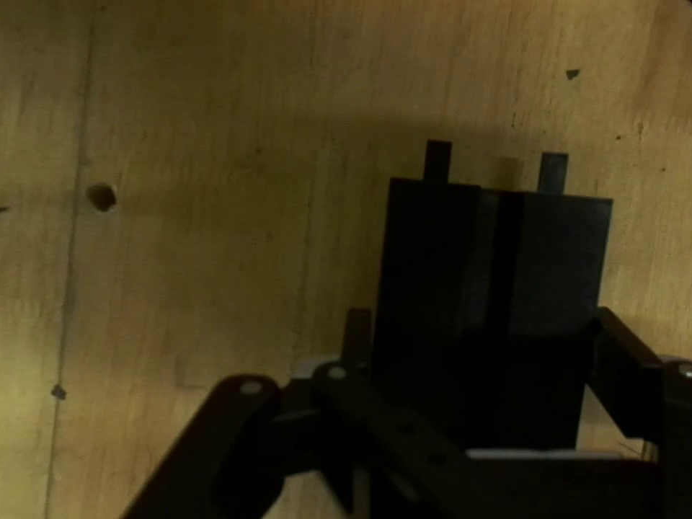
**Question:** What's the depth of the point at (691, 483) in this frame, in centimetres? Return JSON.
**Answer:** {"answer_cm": 7.6}

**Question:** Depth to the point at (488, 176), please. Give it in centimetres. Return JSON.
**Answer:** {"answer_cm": 18.4}

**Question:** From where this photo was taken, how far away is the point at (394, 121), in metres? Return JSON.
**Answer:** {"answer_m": 0.183}

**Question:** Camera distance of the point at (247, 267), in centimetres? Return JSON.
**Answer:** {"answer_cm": 18.8}

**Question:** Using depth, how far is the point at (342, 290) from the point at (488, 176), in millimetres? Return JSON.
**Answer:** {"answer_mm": 65}

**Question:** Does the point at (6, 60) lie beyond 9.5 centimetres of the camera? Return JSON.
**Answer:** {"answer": true}

